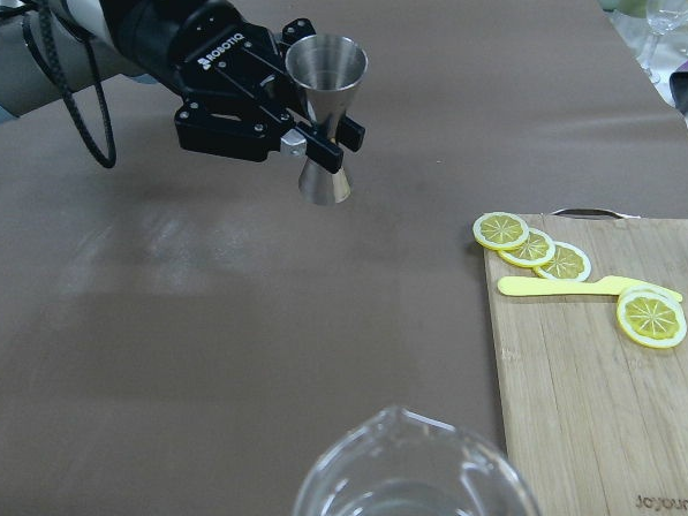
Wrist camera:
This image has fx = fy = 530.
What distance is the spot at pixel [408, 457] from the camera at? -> The camera is 42.5 cm from the spot at pixel [408, 457].
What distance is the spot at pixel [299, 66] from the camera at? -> The camera is 33.6 cm from the spot at pixel [299, 66].
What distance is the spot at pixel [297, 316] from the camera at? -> The camera is 52.9 cm from the spot at pixel [297, 316].
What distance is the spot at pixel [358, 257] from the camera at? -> The camera is 58.0 cm from the spot at pixel [358, 257].
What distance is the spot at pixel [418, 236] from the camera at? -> The camera is 59.7 cm from the spot at pixel [418, 236].
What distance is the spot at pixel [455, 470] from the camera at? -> The camera is 41.6 cm from the spot at pixel [455, 470].
